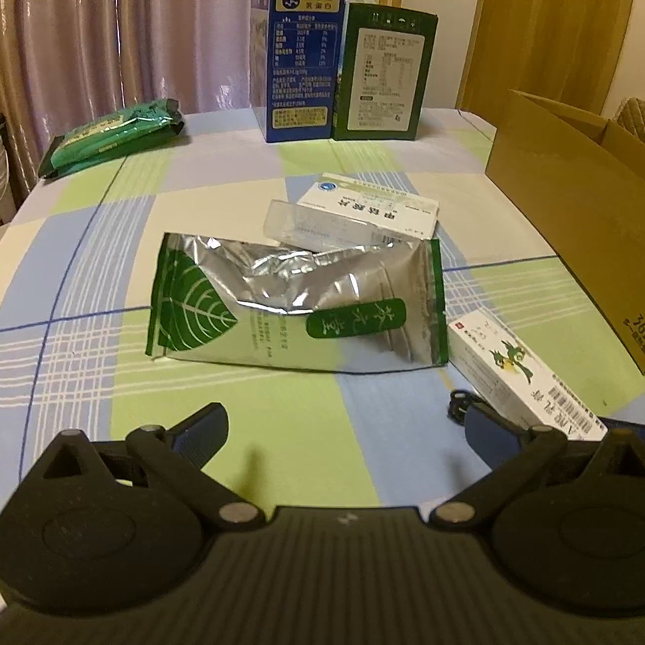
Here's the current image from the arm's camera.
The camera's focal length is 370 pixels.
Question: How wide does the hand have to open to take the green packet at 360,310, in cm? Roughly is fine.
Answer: 7 cm

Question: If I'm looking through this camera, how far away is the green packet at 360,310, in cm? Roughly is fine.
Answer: 21 cm

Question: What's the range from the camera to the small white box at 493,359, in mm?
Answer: 218 mm

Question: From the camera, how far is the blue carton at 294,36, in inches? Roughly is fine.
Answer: 14 in

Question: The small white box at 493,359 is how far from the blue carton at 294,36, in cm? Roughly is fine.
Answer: 42 cm

